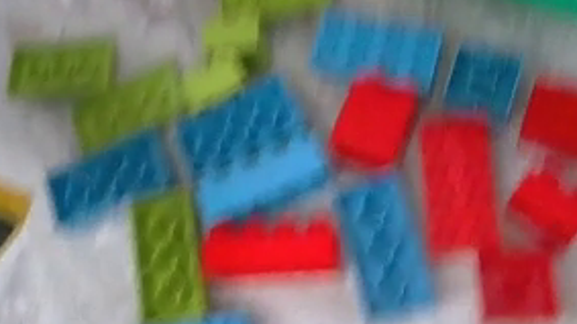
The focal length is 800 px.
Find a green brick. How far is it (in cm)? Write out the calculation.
Location: (166, 223)
Edge pixels: (162, 193), (175, 321)
Apparent size = √((175 − 162)² + (321 − 193)²) = 129 px
Real size ≈ 6.2 cm
Depth = focal length × real size / apparent size = 800 × 6.2 / 129 = 38.4 cm
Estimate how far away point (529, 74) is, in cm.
40.0
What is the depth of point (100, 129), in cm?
44.1
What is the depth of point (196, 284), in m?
0.380
